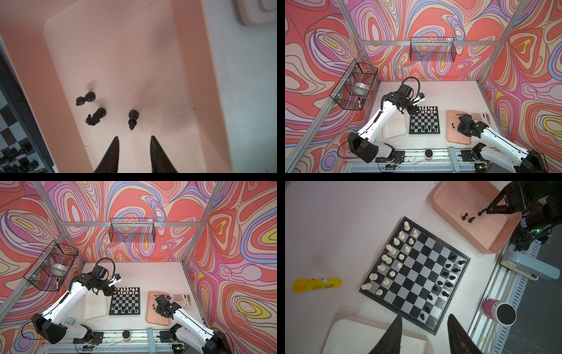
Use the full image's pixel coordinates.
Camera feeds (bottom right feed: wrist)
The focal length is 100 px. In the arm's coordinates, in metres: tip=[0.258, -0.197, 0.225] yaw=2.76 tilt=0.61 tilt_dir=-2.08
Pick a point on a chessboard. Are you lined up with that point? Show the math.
Chessboard: at (420, 264)
Where the gripper would land, going straight down: (416, 293)
Offset right in the picture ≈ 0.009 m
Offset up in the picture ≈ 0.082 m
Picture right, in the arm's axes = (cos(yaw), sin(yaw)) = (cos(2.76), sin(2.76)) = (-0.928, 0.372)
Picture up, in the arm's axes = (-sin(yaw), cos(yaw)) = (-0.372, -0.928)
Move = offset right × picture right + offset up × picture up = 0.009 × (-0.928, 0.372) + 0.082 × (-0.372, -0.928) = (-0.039, -0.073) m
Goal = tip + move = (0.258, -0.197) + (-0.039, -0.073) = (0.219, -0.270) m
Distance to move = √((-0.039)² + (-0.073)²) = 0.083 m
Lined up (within 0.02 m)? 0.083 ≥ 0.02, so no
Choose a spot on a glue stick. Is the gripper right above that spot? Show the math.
Glue stick: at (317, 284)
Where the gripper would land, going straight down: (416, 293)
Offset right in the picture ≈ -0.223 m
Offset up in the picture ≈ 0.029 m
Picture right, in the arm's axes = (cos(yaw), sin(yaw)) = (cos(2.76), sin(2.76)) = (-0.928, 0.372)
Picture up, in the arm's axes = (-sin(yaw), cos(yaw)) = (-0.372, -0.928)
Move = offset right × picture right + offset up × picture up = -0.223 × (-0.928, 0.372) + 0.029 × (-0.372, -0.928) = (0.196, -0.110) m
Goal = tip + move = (0.258, -0.197) + (0.196, -0.110) = (0.454, -0.307) m
Distance to move = √(0.196² + (-0.110)²) = 0.225 m
Lined up (within 0.02 m)? 0.225 ≥ 0.02, so no
